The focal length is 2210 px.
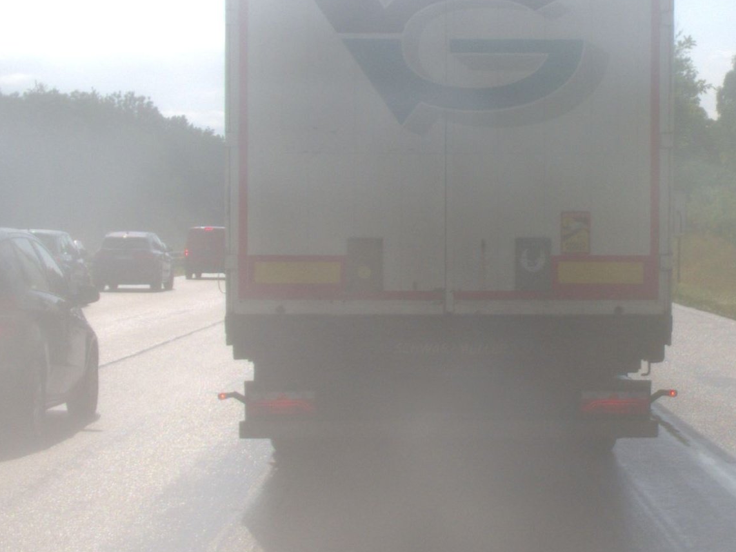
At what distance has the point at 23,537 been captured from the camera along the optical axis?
11228 mm

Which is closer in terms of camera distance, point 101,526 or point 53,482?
point 101,526

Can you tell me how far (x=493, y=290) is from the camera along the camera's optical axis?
1261 cm

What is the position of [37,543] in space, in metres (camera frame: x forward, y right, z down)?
(10.76, -1.59, 1.29)

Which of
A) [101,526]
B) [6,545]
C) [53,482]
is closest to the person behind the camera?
[6,545]

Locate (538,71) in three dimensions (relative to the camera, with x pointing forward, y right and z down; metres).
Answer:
(12.32, 0.95, -1.13)

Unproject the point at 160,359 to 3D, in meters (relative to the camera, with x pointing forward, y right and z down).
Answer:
(12.19, -1.14, 0.45)

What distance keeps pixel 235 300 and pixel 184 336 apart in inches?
17.2

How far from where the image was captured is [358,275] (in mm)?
12298

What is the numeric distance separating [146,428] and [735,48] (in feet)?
12.7

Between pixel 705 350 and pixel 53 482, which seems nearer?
pixel 705 350

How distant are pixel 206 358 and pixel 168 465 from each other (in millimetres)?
618

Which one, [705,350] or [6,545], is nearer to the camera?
[6,545]

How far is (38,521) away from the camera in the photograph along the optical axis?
11.8 m

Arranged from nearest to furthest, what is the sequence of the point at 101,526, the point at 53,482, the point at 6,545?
the point at 6,545, the point at 101,526, the point at 53,482

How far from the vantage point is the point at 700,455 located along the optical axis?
40.1 ft

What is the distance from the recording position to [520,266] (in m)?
12.6

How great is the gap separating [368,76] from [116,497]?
8.94 ft

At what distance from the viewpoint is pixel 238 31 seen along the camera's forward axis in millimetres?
12706

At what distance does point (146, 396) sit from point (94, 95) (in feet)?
5.53

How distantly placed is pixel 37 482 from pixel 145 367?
1674mm

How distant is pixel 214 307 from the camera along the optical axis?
1234cm

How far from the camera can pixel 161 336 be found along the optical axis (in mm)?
12261
